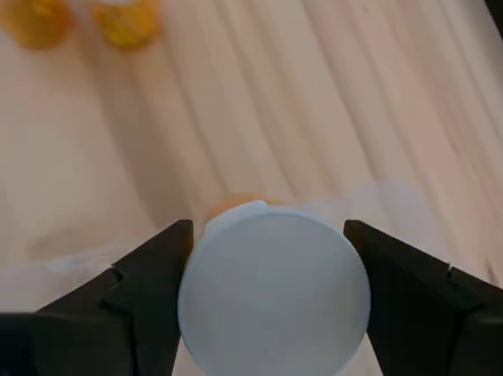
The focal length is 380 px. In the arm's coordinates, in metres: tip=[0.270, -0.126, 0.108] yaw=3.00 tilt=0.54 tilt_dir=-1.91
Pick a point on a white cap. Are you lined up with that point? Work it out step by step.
White cap: pixel (274, 278)
Spot straight below the gripper: (274, 233)
Gap right in the picture ≈ -0.006 m
Gap up in the picture ≈ -0.010 m
Picture right, in the arm's axes = (cos(yaw), sin(yaw)) = (cos(3.00), sin(3.00)) = (-0.990, 0.141)
Picture up, in the arm's axes = (-sin(yaw), cos(yaw)) = (-0.141, -0.990)
Move = gap right · picture right + gap up · picture up = -0.006 · (-0.990, 0.141) + (-0.010) · (-0.141, -0.990) = (0.007, 0.009) m
Goal = tip + move = (0.270, -0.126) + (0.007, 0.009) = (0.277, -0.117) m
Distance to move = √(0.007² + 0.009²) = 0.011 m
Lined up (within 0.02 m)? 0.011 < 0.02, so yes
